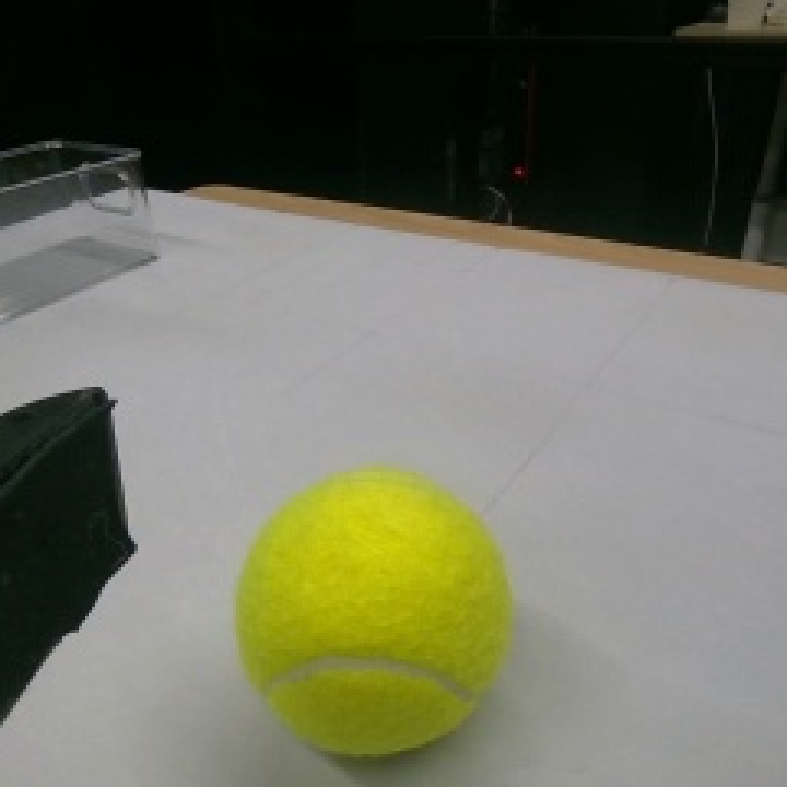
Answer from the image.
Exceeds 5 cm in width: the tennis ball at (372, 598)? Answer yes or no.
yes
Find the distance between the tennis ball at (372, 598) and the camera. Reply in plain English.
It's 14.4 cm away.
